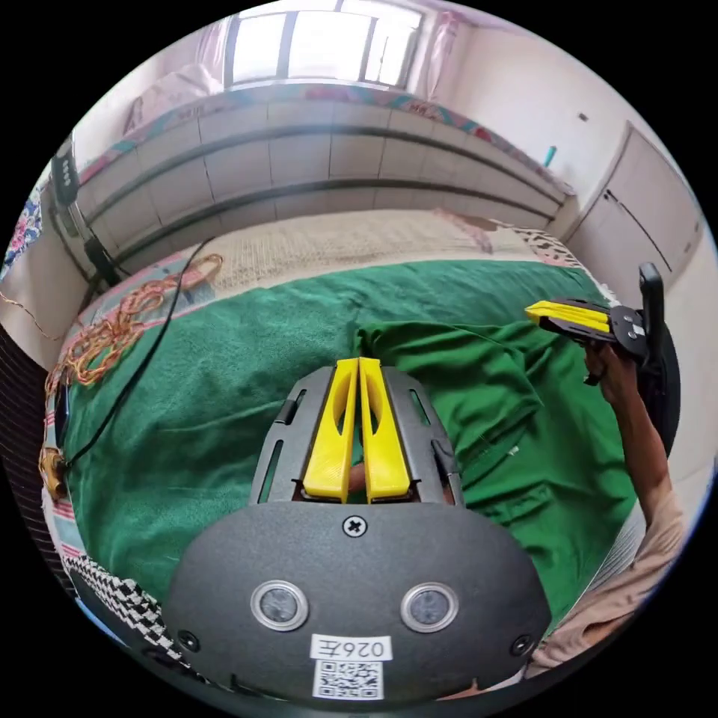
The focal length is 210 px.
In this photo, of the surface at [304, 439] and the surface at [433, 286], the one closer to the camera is the surface at [304, 439].
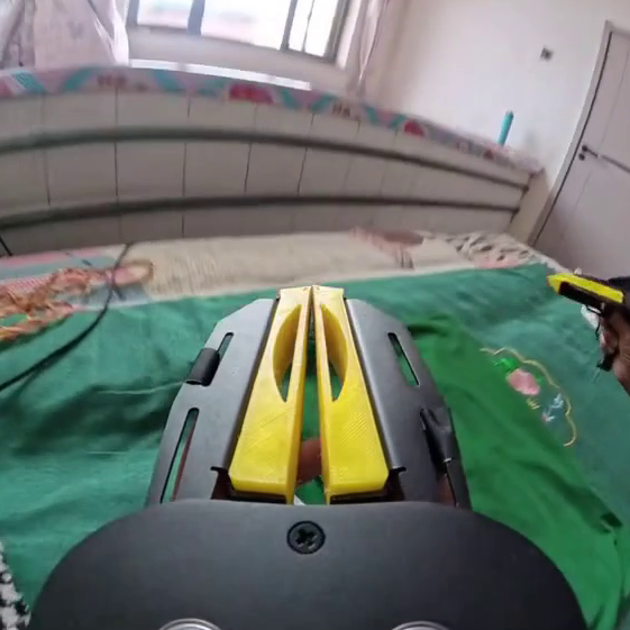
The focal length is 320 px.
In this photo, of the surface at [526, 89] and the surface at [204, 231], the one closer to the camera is the surface at [204, 231].
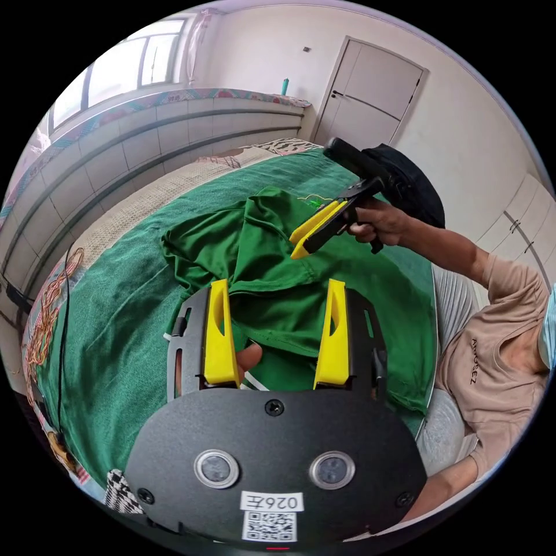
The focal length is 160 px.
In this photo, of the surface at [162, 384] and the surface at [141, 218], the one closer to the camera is the surface at [162, 384].
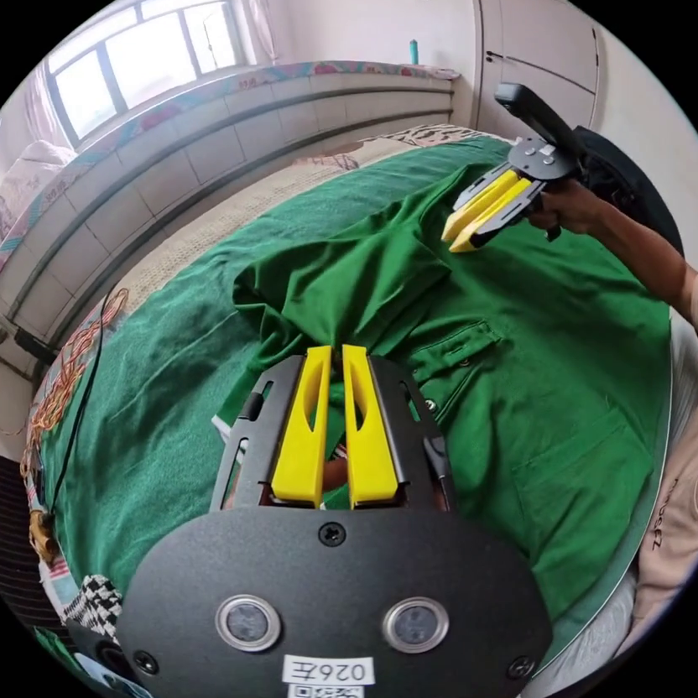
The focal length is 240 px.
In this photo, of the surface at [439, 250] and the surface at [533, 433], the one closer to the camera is the surface at [533, 433].
